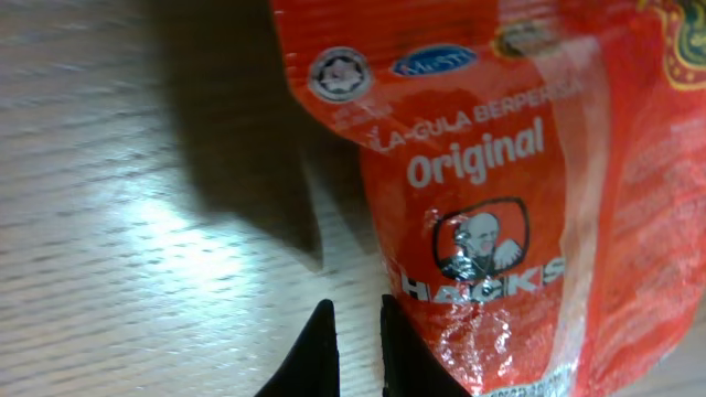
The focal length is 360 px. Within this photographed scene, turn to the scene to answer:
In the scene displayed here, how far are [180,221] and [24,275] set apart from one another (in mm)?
39

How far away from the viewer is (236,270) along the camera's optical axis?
0.098 metres

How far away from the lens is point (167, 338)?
104mm

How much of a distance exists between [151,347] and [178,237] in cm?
4.1

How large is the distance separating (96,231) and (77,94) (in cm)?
3.2

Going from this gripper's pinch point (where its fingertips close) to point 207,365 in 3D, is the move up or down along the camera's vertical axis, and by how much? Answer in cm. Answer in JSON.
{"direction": "down", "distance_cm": 1.9}

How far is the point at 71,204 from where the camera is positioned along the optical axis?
7.9 cm

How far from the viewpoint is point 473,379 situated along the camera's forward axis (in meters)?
0.095

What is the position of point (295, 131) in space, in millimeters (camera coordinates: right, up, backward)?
(-13, 15, -83)

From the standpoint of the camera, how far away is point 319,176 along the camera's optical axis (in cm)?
9.0

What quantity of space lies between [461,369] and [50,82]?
112 millimetres

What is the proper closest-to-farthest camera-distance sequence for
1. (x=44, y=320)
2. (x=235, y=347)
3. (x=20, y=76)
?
(x=20, y=76), (x=44, y=320), (x=235, y=347)

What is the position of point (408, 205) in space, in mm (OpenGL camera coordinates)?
(13, -2, -77)

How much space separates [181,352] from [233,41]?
0.299 ft

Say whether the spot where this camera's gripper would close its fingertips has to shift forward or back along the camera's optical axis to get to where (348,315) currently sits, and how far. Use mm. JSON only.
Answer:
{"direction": "forward", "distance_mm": 22}

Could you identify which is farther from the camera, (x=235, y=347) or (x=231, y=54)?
(x=235, y=347)

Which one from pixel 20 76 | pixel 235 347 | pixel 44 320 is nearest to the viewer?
pixel 20 76

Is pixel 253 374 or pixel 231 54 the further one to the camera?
pixel 253 374

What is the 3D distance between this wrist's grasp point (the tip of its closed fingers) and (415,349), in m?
0.032

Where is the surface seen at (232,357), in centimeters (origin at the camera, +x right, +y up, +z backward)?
(-3.8, -5.2, -11.4)

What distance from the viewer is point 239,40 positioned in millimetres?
71

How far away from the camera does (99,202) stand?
81 mm

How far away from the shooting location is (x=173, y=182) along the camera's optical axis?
0.082 m

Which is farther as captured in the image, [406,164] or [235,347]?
[235,347]

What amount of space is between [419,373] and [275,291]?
0.057 meters

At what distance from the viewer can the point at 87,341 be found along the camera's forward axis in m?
0.099

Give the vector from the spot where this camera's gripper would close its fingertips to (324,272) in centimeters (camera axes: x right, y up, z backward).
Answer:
(-0.7, 1.2, -1.1)
